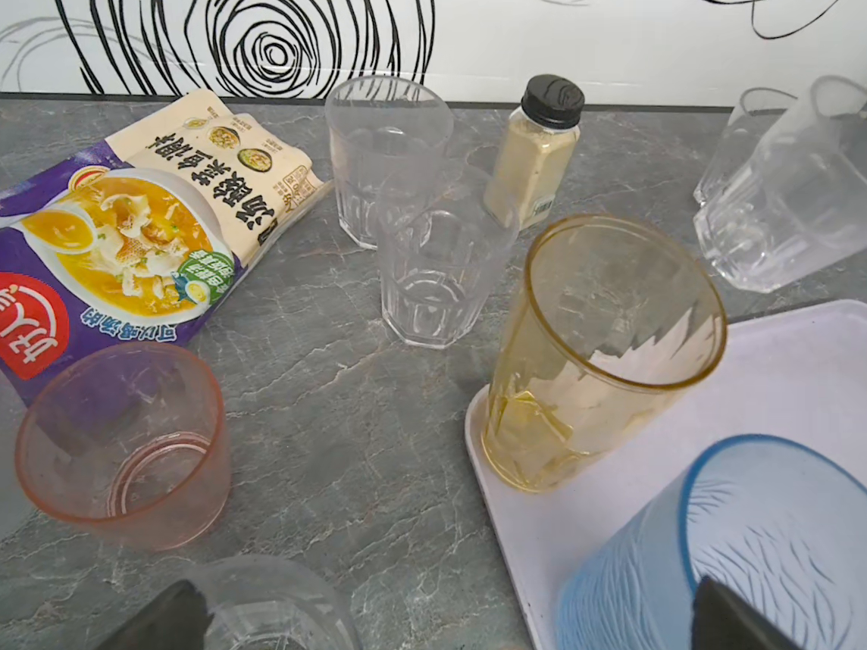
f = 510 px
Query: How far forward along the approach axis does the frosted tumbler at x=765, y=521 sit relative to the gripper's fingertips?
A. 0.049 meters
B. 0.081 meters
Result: B. 0.081 meters
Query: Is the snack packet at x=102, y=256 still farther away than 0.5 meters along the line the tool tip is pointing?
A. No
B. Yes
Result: A. No
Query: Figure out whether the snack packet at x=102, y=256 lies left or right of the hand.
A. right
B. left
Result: B. left
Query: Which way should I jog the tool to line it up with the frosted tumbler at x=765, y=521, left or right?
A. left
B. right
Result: B. right
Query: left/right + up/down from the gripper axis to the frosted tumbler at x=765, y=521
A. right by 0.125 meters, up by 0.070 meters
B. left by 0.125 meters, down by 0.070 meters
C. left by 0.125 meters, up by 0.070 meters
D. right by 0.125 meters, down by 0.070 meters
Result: D. right by 0.125 meters, down by 0.070 meters
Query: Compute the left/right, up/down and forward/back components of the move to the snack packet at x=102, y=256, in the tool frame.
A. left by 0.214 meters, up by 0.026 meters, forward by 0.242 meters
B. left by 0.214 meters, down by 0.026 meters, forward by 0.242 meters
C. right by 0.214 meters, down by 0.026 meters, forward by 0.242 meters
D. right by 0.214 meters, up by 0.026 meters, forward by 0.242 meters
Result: B. left by 0.214 meters, down by 0.026 meters, forward by 0.242 meters
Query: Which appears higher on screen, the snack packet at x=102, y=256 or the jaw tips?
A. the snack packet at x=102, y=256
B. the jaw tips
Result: A. the snack packet at x=102, y=256
